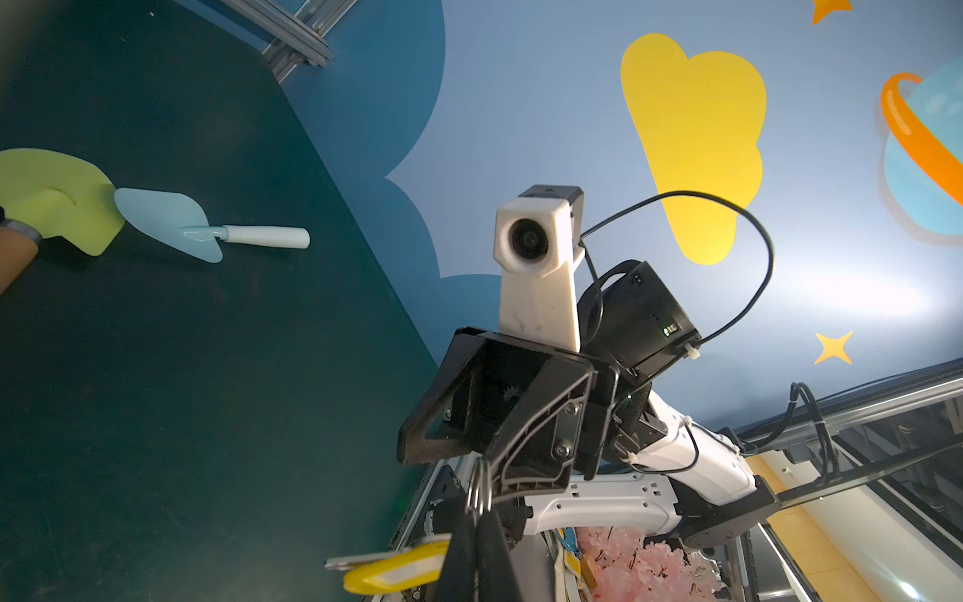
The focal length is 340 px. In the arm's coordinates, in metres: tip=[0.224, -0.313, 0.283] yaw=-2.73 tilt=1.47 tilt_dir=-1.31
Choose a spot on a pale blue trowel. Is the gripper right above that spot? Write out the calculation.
Pale blue trowel: at (172, 221)
Spot straight below the gripper: below the image
Error right in the image ≈ -0.143 m
Error up in the image ≈ 0.276 m
Image right, in the arm's axes = (cos(yaw), sin(yaw)) = (cos(-2.73), sin(-2.73)) = (-0.916, -0.400)
Image up, in the arm's axes = (-sin(yaw), cos(yaw)) = (0.400, -0.916)
Move = error right · image right + error up · image up = -0.143 · (-0.916, -0.400) + 0.276 · (0.400, -0.916) = (0.241, -0.196) m
New position = tip + move = (0.224, -0.313) + (0.241, -0.196) = (0.465, -0.509) m
Length of the move = √(0.241² + (-0.196)²) = 0.311 m
Lined up (within 0.02 m)? 0.311 ≥ 0.02, so no
